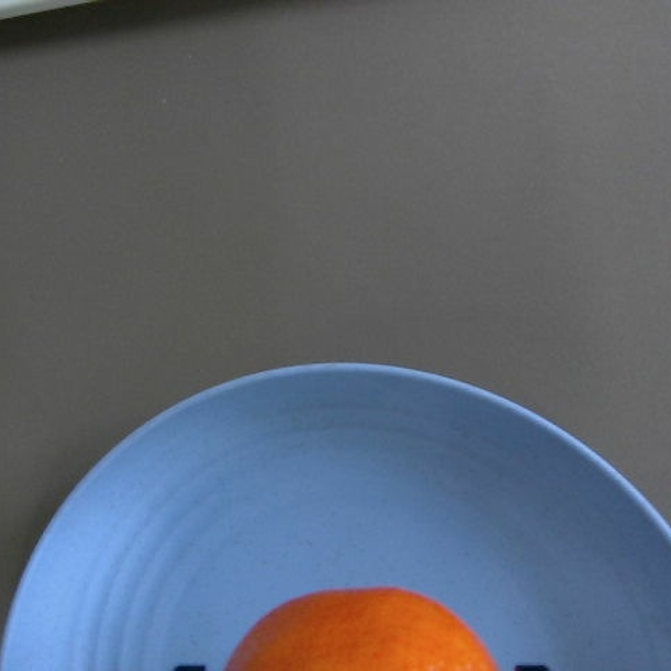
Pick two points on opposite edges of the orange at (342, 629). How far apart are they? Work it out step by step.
Physical size ≈ 6.3 cm
Opposite edges: (252, 629), (471, 629)
Size in pixels = 471 − 252 = 219 px
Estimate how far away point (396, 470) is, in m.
0.215
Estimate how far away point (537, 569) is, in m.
0.207
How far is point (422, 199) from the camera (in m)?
0.224
